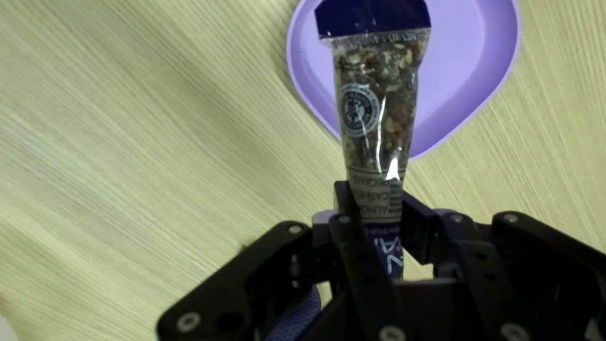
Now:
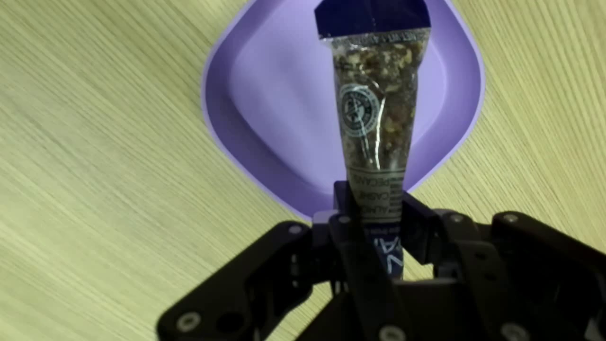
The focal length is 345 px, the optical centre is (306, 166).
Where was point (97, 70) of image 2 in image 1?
[185, 22]
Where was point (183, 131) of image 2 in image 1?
[257, 81]
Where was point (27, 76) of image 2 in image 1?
[123, 25]
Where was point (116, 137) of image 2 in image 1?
[198, 85]
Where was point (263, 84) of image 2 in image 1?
hidden
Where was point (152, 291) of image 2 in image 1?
[217, 230]
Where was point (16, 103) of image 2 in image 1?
[111, 51]
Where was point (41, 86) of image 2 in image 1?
[135, 35]
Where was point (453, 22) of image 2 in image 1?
out of view
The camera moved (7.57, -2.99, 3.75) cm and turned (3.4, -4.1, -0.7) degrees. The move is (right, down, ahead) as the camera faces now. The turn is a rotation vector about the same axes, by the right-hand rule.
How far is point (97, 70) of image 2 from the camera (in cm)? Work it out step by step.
In image 1: (185, 22)
Lens distortion: small
Without the rotation = (185, 22) rotated by (-3.4, 4.1, 0.7) degrees = (216, 47)
Parallax in x = 216 - 97 = 119 px
Pixels from centre = 216 - 306 = -90 px
Depth = (focal length * move right - pixels from centre * move ahead) / parallax = (345 * 7.57 - (-90) * 3.75) / 119 = (2611.65 - (-337.5)) / 119 = 2949.15 / 119 = 24.8 cm
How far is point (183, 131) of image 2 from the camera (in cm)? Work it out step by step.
In image 1: (257, 81)
Lens distortion: small
Without the rotation = (257, 81) rotated by (-3.4, 4.1, 0.7) degrees = (283, 103)
Parallax in x = 283 - 183 = 100 px
Pixels from centre = 283 - 306 = -23 px
Depth = (focal length * move right - pixels from centre * move ahead) / parallax = (345 * 7.57 - (-23) * 3.75) / 100 = (2611.65 - (-86.25)) / 100 = 2697.9 / 100 = 27.0 cm
